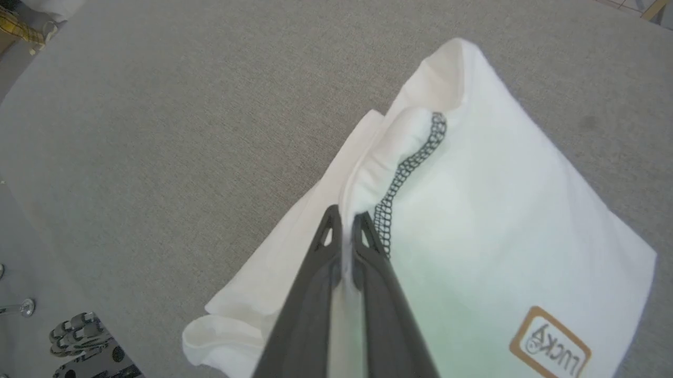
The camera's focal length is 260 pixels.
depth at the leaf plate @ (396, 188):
leaf plate not visible
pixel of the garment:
(499, 220)
